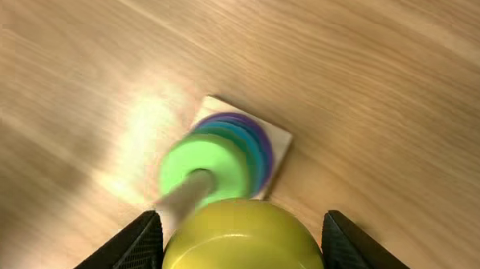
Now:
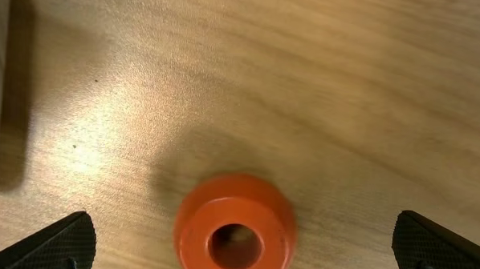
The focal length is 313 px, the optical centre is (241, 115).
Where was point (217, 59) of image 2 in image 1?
[358, 180]
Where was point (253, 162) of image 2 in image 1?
[361, 224]
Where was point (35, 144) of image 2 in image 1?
[275, 194]
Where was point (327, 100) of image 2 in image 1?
[397, 207]
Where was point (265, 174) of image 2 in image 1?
[364, 230]
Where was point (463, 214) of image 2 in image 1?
out of view
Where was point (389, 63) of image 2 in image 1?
[425, 199]
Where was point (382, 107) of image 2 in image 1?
[419, 216]
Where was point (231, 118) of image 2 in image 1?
[357, 204]
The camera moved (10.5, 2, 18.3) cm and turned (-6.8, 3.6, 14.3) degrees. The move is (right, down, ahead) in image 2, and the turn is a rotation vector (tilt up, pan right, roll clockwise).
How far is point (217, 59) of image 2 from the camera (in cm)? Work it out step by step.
In image 1: (358, 180)
Lens distortion: small
With the camera's turn undone = (358, 180) rotated by (6.8, -3.6, -14.3) degrees = (342, 114)
Shift in x = 342 − 217 = 125 px
Pixels from centre = 342 − 241 = 101 px
Depth = (focal length × move right − pixels from centre × move ahead) / shift = (313 × 10.5 − 101 × 18.3) / 125 = (3286.5 − 1848.3) / 125 = 1438.2 / 125 = 11.5 cm
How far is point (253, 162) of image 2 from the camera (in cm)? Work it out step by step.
In image 1: (361, 224)
Lens distortion: small
With the camera's turn undone = (361, 224) rotated by (6.8, -3.6, -14.3) degrees = (354, 154)
Shift in x = 354 − 253 = 101 px
Pixels from centre = 354 − 241 = 113 px
Depth = (focal length × move right − pixels from centre × move ahead) / shift = (313 × 10.5 − 113 × 18.3) / 101 = (3286.5 − 2067.9) / 101 = 1218.6 / 101 = 12.1 cm
